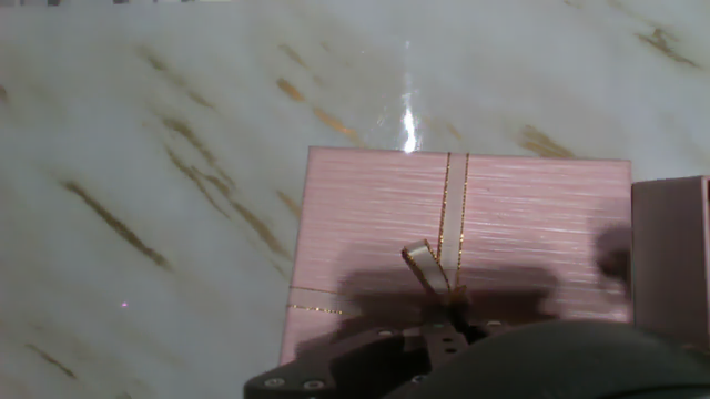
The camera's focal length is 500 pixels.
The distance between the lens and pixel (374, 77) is 29.9 cm.
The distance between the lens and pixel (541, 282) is 17.0 cm.
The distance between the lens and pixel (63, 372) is 30.0 cm.
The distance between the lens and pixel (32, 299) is 30.4 cm.
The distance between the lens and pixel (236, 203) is 30.0 cm.
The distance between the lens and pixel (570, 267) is 17.0 cm.
